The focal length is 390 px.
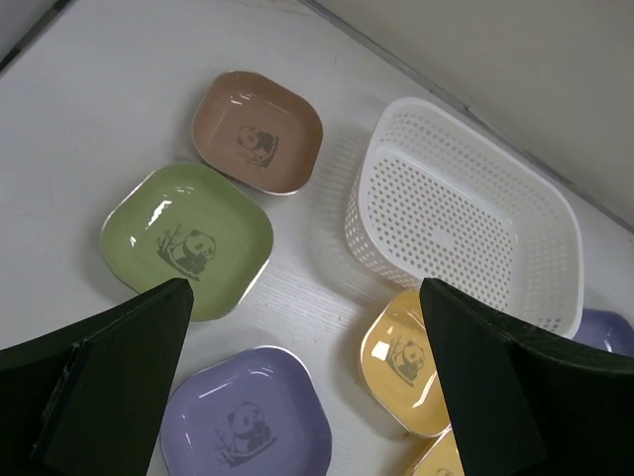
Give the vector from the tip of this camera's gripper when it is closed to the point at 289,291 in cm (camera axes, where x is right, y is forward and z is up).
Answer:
(-2.8, 28.5, -3.7)

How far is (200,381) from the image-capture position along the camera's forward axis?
1.149ft

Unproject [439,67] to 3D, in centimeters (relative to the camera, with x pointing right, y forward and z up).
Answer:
(19.7, 63.5, 28.9)

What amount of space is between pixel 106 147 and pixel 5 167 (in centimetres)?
8.7

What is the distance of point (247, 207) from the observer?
0.414m

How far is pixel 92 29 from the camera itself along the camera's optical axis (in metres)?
0.426

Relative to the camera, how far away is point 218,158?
0.442 m

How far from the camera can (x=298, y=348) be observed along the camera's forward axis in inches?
16.51

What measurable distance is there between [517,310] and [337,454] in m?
0.339

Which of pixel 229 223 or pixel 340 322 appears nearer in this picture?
pixel 229 223

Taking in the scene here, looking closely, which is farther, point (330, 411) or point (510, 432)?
point (330, 411)

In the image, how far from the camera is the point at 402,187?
54.5cm

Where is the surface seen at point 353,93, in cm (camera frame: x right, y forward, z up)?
(4.9, 56.4, 21.9)

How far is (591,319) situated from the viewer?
2.108 ft

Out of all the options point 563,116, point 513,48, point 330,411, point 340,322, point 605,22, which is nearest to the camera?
point 330,411

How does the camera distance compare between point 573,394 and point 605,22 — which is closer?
point 573,394

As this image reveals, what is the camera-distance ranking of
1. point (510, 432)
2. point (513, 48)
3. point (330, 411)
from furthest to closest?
1. point (513, 48)
2. point (330, 411)
3. point (510, 432)

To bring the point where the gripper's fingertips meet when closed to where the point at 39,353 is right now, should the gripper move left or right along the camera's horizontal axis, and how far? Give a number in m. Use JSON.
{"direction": "left", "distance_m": 0.051}

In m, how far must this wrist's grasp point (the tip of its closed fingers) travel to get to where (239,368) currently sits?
0.256

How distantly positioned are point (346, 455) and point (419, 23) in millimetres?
596

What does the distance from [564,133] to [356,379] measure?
568 millimetres

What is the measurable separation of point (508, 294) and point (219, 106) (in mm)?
479

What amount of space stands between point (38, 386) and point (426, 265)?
1.619 feet

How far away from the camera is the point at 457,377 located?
11.5cm

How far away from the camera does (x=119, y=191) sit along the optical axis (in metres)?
0.389

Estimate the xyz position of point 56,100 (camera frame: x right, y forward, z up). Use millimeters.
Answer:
(-266, 388, 145)

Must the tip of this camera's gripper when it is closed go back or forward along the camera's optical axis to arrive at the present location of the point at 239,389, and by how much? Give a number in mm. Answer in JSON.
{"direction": "forward", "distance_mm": 228}
